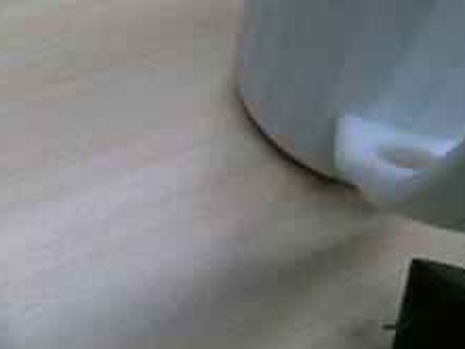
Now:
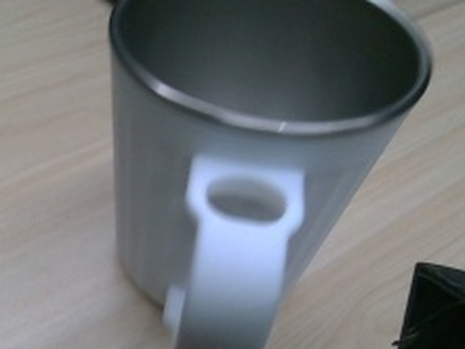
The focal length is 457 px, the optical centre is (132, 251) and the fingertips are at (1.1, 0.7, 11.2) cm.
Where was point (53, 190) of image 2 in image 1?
[140, 10]
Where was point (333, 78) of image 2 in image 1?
out of view
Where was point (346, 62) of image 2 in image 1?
out of view
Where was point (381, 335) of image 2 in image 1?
out of view
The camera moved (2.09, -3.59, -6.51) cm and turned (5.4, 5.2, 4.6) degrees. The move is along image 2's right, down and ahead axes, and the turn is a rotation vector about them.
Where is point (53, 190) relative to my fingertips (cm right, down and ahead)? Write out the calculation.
Same point in image 1: (140, 10)
Lens distortion: small
With the camera's turn undone = (140, 10) rotated by (-5.4, -5.2, -4.6) degrees = (82, 63)
Shift in y = 63 - 190 = -127 px
Pixels from centre = 63 - 251 = -188 px
Depth = (focal length * move down - pixels from centre * move ahead) / shift = (457 * (-3.59) - (-188) * (-6.51)) / (-127) = (-1640.63 - 1223.88) / (-127) = -2864.51 / (-127) = 22.6 cm
Right of the camera = (x - centre x) * depth / focal length = (53 - 132) * 22.6 / 457 = -3.9 cm
Down from the camera = (y - centre y) * depth / focal length = (190 - 251) * 22.6 / 457 = -3.0 cm
Offset = (right, down, depth) - fingertips = (-3.9, -3.0, 22.6) - (1.1, 0.7, 11.2) = (-5.0, -3.7, 11.4) cm
Between the fingers? no
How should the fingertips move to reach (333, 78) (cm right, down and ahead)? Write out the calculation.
Same point in image 1: out of view, so can't triangulate
Depth by eye ~ 15.4 cm
Right of the camera = (x - centre x) * depth / focal length = (333 - 132) * 15.4 / 457 = 6.8 cm
Down from the camera = (y - centre y) * depth / focal length = (78 - 251) * 15.4 / 457 = -5.8 cm
Offset = (right, down, depth) - fingertips = (6.8, -5.8, 15.4) - (1.1, 0.7, 11.2) = (5.7, -6.5, 4.2) cm
Between the fingers? no
